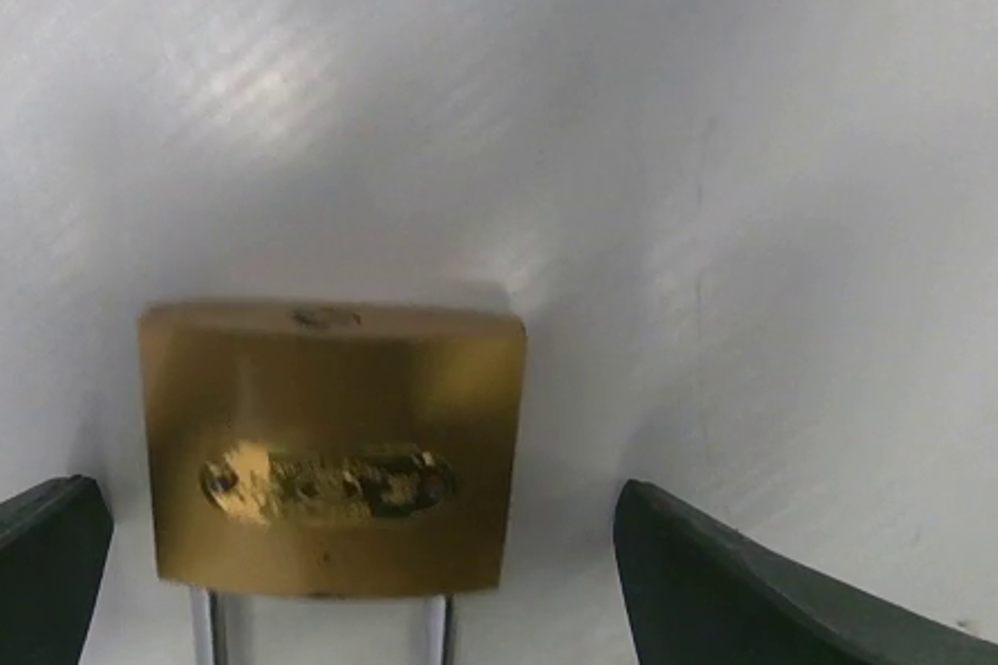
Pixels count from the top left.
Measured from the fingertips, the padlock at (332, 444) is 1 inch away.
